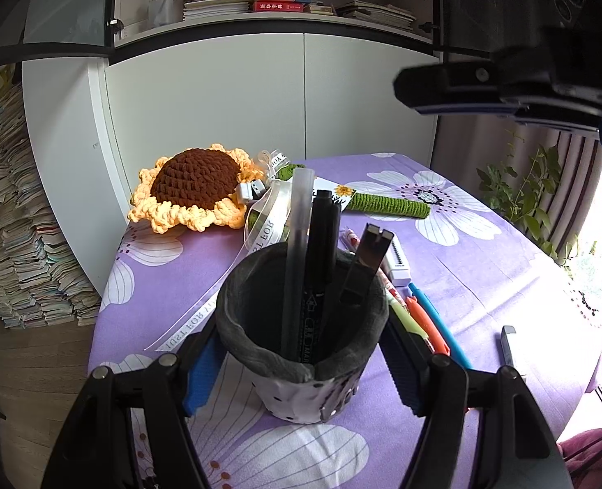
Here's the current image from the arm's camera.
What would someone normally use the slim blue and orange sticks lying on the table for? Writing or drawing
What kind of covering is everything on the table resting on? A purple floral tablecloth
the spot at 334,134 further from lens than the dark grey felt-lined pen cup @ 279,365 Yes
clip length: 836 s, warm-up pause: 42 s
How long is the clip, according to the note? 836 s
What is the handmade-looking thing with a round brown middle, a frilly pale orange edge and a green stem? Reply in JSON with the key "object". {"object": "crocheted sunflower"}
